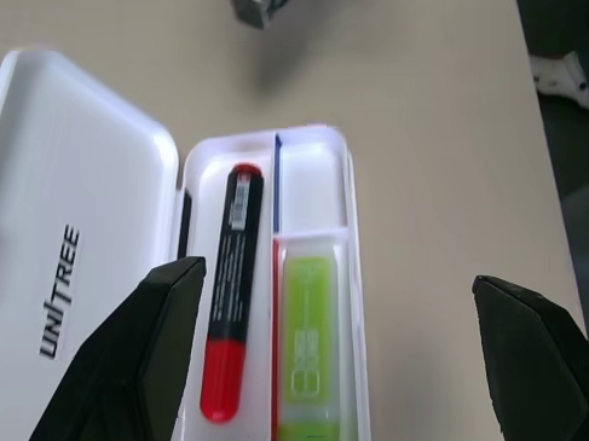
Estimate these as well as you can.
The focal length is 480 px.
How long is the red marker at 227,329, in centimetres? 12.2 centimetres
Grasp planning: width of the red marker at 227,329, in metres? 0.016 metres
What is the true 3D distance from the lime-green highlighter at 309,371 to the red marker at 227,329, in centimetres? 3.9 centimetres
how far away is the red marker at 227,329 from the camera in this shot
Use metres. 0.203 metres
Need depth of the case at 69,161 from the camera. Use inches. 7.7 inches
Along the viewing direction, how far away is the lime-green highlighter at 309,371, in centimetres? 19.2 centimetres
